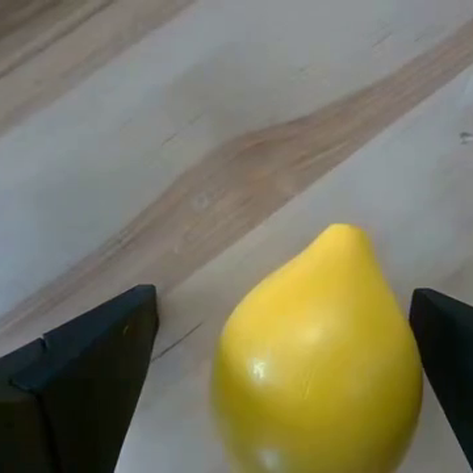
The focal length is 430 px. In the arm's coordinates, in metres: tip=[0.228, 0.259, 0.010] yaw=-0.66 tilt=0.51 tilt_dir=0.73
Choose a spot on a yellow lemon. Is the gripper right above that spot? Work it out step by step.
Yellow lemon: pixel (317, 381)
Where the gripper would land: (287, 314)
Gap right in the picture ≈ 0.001 m
Gap up in the picture ≈ -0.012 m
Picture right, in the arm's axes = (cos(yaw), sin(yaw)) = (cos(-0.66), sin(-0.66)) = (0.790, -0.613)
Picture up, in the arm's axes = (-sin(yaw), cos(yaw)) = (0.613, 0.790)
Move = gap right × picture right + gap up × picture up = 0.001 × (0.790, -0.613) + (-0.012) × (0.613, 0.790) = (-0.007, -0.010) m
Target = tip + move = (0.228, 0.259) + (-0.007, -0.010) = (0.221, 0.249) m
Length of the move = √((-0.007)² + (-0.010)²) = 0.012 m
Lined up (within 0.02 m)? 0.012 < 0.02, so yes
